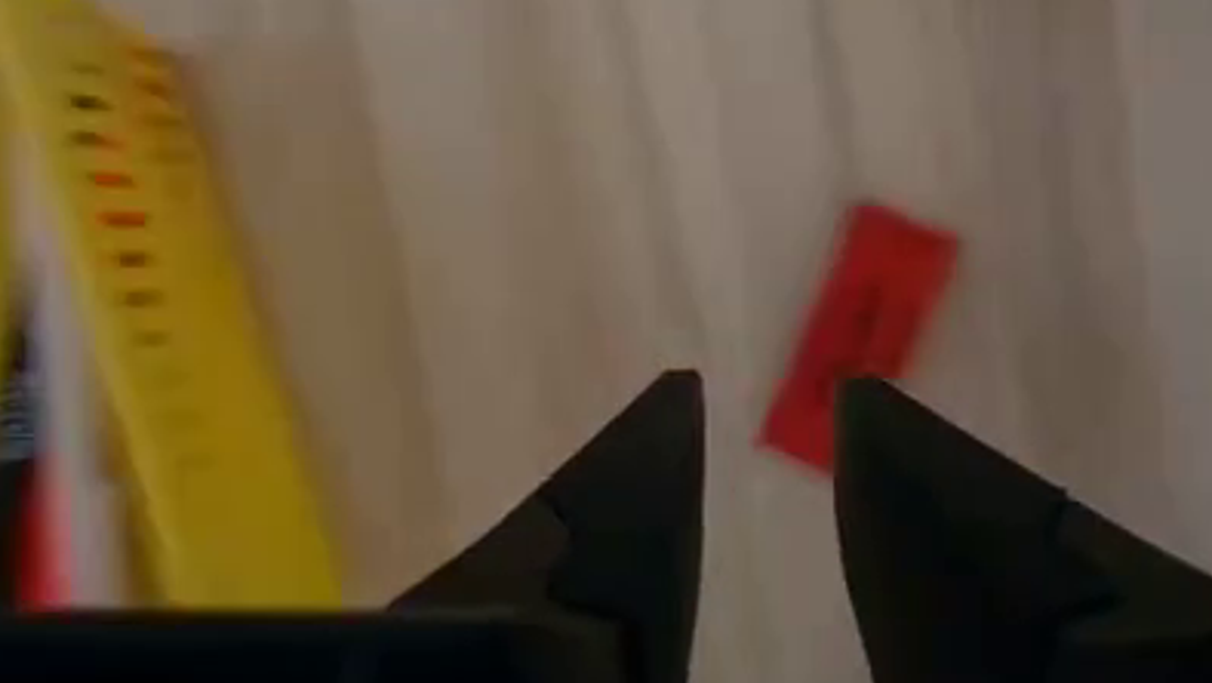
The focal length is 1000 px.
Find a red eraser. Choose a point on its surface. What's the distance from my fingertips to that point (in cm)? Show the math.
Where the fingertips would meet: at (784, 426), depth ~ 11.0 cm
Red eraser: at (887, 278), depth ~ 18.6 cm
Ahead = object depth - fingertip depth = 18.6 - 11.0 = 7.6 cm
Right of the fingertips ~ 2.6 cm
Down from the fingertips ~ -1.4 cm
Distance = sqrt(ahead**2 + right**2 + down**2) = sqrt(7.6**2 + 2.6**2 + (-1.4)**2) = 8.2 cm
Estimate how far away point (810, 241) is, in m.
0.190
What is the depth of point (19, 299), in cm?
19.4
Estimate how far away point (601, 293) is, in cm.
19.6
